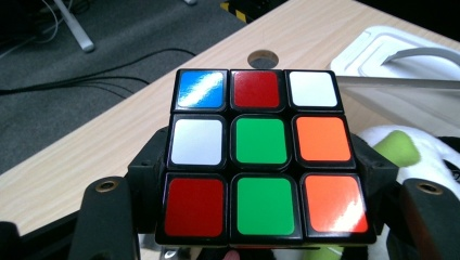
Q: To pick up the cube, how wide is it across? Round it.
A: 6 centimetres
Q: Give me the range from the camera to the cube. Round it.
A: 8 centimetres
